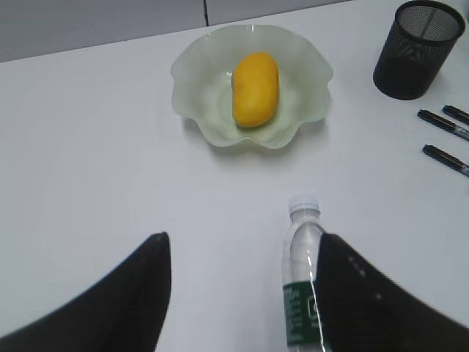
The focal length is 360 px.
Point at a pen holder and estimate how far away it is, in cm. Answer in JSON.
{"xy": [418, 52], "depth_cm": 43.7}
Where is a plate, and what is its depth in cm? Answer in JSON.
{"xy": [190, 81], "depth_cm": 49.2}
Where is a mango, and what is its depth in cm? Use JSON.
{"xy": [255, 87], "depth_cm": 45.7}
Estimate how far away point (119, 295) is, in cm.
8.0
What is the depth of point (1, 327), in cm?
37.0
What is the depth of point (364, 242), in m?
0.402
